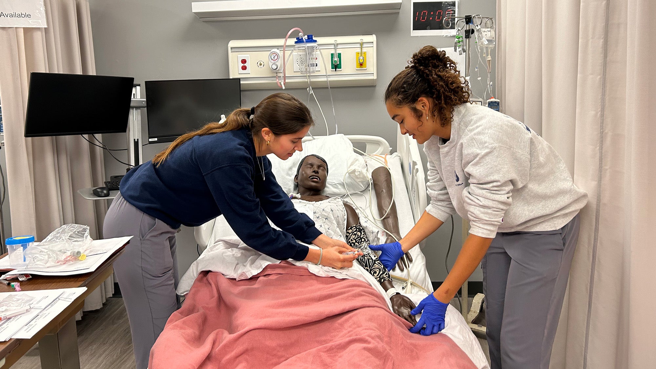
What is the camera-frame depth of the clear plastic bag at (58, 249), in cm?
136.1
